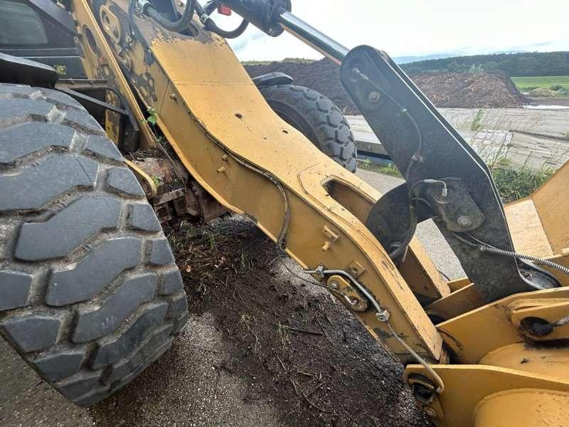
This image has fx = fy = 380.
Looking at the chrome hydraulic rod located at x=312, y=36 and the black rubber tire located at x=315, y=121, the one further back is the black rubber tire.
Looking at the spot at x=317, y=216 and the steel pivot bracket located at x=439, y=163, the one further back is the spot at x=317, y=216.
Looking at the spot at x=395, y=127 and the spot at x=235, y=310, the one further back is the spot at x=235, y=310.
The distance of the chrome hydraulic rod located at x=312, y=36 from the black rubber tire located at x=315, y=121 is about 1.35 m.
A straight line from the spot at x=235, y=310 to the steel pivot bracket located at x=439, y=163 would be 1.71 m long.
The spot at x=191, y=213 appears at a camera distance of 2.66 m.
